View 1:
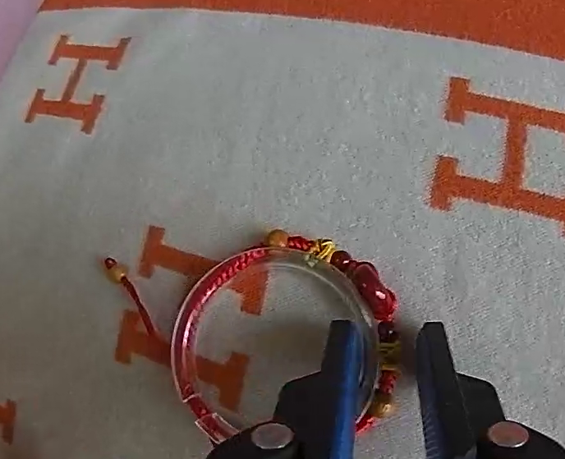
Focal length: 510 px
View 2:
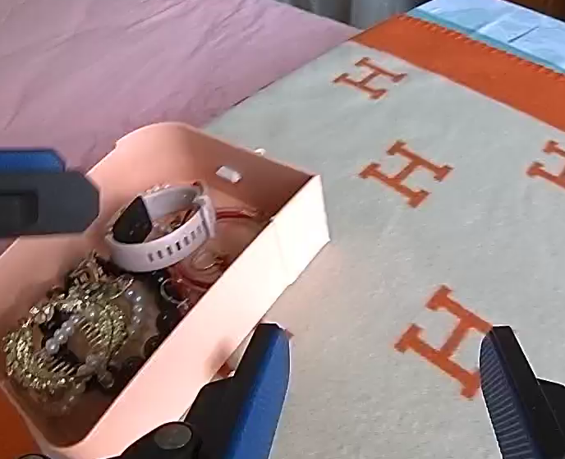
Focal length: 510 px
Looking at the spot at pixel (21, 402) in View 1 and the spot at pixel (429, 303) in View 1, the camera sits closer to the spot at pixel (429, 303) in View 1.
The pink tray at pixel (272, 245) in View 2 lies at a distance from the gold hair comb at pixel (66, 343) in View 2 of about five inches.
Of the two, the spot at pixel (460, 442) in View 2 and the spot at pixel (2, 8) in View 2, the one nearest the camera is the spot at pixel (460, 442) in View 2.
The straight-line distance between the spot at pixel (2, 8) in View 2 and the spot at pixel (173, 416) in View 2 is fifty-eight inches.
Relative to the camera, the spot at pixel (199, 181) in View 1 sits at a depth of six inches.
